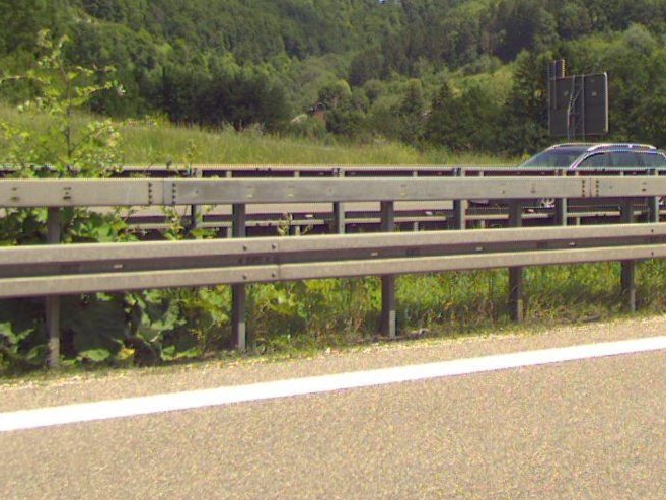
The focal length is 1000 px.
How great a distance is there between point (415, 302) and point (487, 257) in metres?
0.84

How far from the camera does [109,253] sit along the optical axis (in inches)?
261

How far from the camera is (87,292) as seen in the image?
286 inches

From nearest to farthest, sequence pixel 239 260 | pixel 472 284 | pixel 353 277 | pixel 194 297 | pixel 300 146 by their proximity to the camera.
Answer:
pixel 239 260
pixel 194 297
pixel 353 277
pixel 472 284
pixel 300 146

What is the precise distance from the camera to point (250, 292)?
804cm

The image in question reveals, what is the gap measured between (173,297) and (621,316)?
12.5ft

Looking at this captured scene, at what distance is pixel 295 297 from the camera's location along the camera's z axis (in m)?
8.25

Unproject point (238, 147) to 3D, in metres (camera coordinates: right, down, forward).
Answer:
(-3.03, -3.20, 32.10)

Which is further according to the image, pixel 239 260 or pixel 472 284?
pixel 472 284

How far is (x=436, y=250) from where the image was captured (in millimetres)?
7906

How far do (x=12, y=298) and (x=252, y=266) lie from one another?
179cm

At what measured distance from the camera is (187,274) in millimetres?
6861

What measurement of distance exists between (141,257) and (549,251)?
3.51 m

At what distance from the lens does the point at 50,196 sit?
6.58 meters

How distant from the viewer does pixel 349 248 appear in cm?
756

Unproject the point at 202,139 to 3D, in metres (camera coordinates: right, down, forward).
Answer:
(-4.15, -3.37, 31.56)

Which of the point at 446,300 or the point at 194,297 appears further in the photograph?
the point at 446,300

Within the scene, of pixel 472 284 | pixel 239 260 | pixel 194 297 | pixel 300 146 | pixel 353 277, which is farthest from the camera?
pixel 300 146

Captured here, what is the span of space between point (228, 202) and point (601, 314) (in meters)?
3.52

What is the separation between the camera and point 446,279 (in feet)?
29.4

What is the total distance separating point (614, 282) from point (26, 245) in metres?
5.67

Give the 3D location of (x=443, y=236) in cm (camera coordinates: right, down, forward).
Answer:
(87, -10, 790)

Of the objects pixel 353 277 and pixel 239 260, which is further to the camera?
pixel 353 277
